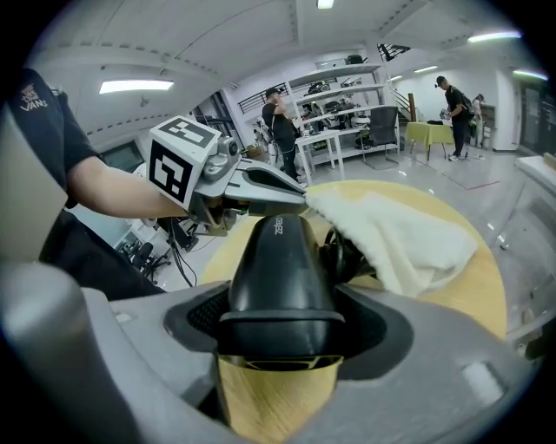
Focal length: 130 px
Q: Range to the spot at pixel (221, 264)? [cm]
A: 28.9 centimetres
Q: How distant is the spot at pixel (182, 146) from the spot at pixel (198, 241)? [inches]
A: 97.4 inches
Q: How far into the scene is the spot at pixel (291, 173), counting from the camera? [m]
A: 2.229 metres
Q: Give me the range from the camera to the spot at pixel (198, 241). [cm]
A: 209.0 centimetres
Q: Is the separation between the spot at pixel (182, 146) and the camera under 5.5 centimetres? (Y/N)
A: N
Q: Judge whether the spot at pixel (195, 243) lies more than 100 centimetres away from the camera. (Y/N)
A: Y
